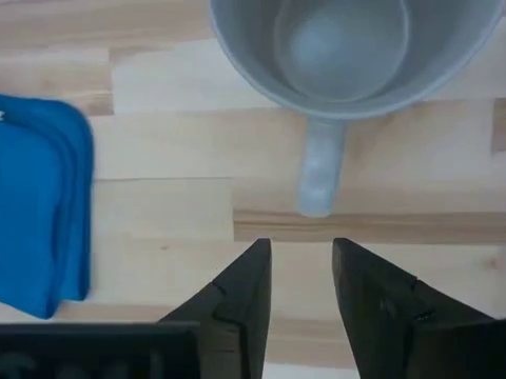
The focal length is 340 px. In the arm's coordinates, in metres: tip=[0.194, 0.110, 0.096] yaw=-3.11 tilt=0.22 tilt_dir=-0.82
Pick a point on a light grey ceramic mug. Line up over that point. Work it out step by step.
Light grey ceramic mug: pixel (346, 59)
Where the gripper would land: (305, 218)
Error right in the picture ≈ 0.018 m
Error up in the picture ≈ 0.076 m
Picture right, in the arm's axes = (cos(yaw), sin(yaw)) = (cos(-3.11), sin(-3.11)) = (-1.000, -0.032)
Picture up, in the arm's axes = (-sin(yaw), cos(yaw)) = (0.032, -1.000)
Move = error right × picture right + error up × picture up = 0.018 × (-1.000, -0.032) + 0.076 × (0.032, -1.000) = (-0.016, -0.077) m
Goal = tip + move = (0.194, 0.110) + (-0.016, -0.077) = (0.178, 0.033) m
Distance to move = √((-0.016)² + (-0.077)²) = 0.079 m
Lined up before moving (within 0.02 m)? 0.079 ≥ 0.02, so no
